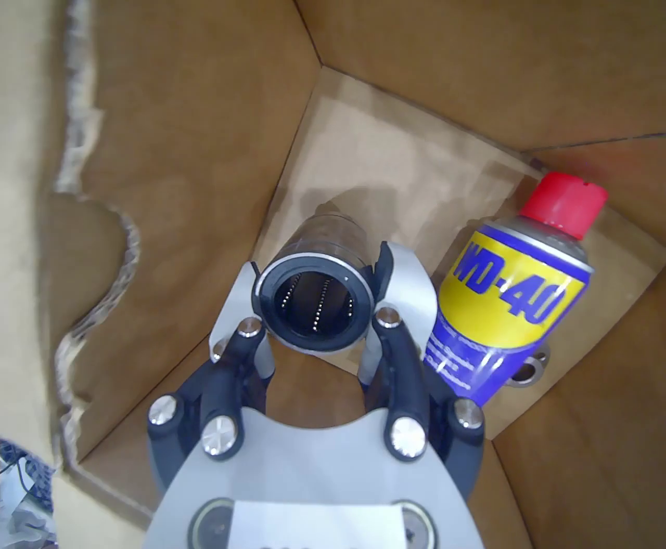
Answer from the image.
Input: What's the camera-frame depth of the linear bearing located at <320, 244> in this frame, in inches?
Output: 4 inches.
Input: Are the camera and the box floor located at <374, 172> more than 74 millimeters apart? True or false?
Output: True.
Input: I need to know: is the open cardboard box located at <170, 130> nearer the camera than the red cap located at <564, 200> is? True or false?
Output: True.
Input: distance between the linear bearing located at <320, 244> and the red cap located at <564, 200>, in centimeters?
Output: 12 centimeters.
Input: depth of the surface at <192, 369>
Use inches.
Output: 7 inches.
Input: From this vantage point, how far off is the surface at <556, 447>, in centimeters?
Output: 17 centimeters.
